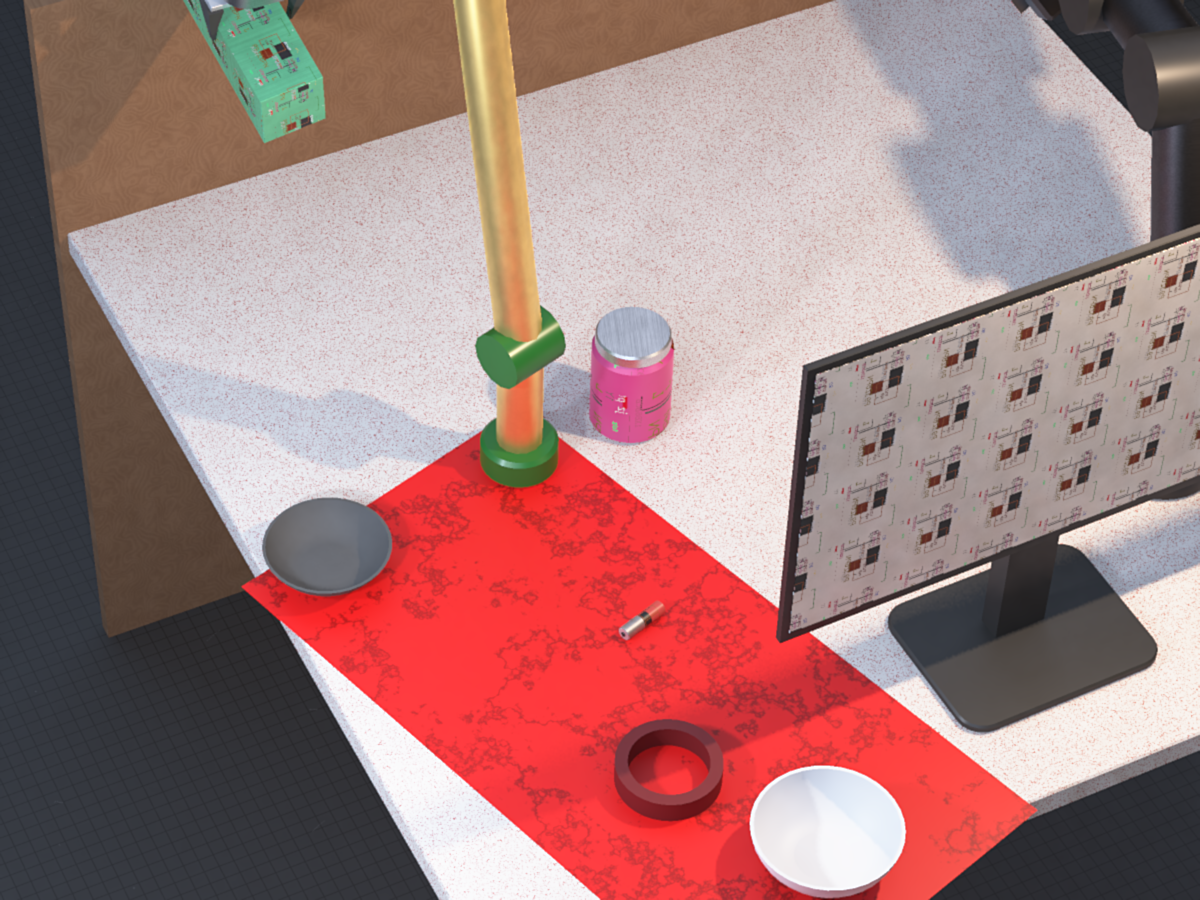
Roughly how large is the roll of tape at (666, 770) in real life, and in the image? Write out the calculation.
True size ≈ 9.8 cm
Edge pixels: (614, 770), (722, 770)
Size in pixels = 722 − 614 = 108 px
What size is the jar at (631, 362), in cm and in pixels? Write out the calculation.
True size ≈ 13.7 cm
Edge pixels: (629, 442), (634, 307)
Size in pixels = √((634 − 629)² + (442 − 307)²) = 135 px
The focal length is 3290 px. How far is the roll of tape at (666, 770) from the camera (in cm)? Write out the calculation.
Depth = focal length × true size ÷ size in pixels = 3290 × 9.8 ÷ 108 = 298.5 cm
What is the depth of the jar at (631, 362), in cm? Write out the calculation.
Depth = focal length × true size ÷ size in pixels = 3290 × 13.7 ÷ 135 = 333.9 cm
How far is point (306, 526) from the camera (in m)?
3.20
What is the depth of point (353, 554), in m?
3.19
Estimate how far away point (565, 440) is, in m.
3.31
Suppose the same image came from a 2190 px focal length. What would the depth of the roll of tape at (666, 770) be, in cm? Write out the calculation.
Depth = focal length × true size ÷ size in pixels = 2190 × 9.8 ÷ 108 = 198.7 cm
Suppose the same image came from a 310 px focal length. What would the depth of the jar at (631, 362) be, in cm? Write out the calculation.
Depth = focal length × true size ÷ size in pixels = 310 × 13.7 ÷ 135 = 31.5 cm
